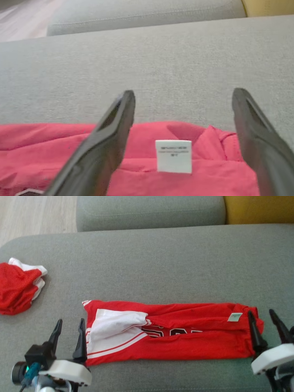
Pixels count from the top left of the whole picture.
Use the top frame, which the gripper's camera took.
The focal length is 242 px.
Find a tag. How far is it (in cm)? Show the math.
Position in the image: (173, 156)
Edges: (157, 156), (191, 156)
Size in the image = 191 − 157 = 34 px
Physical size ≈ 2.6 cm
Distance = focal length × physical size / size in the image = 242 × 2.6 / 34 = 18.5 cm
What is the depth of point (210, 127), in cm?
23.0
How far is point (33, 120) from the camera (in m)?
0.285
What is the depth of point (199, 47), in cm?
37.1
